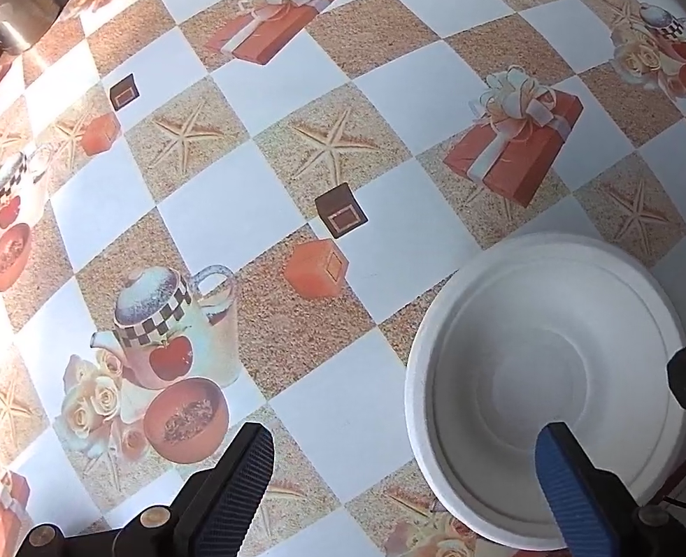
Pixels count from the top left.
[INFO] camera depth of the point at (629, 544): 55 mm.
[INFO] which farther the point at (185, 22) vs the point at (415, 472): The point at (185, 22).
[INFO] spatial distance the point at (415, 472) to the point at (194, 381): 118 mm.
[INFO] depth of the point at (187, 56): 244 mm.
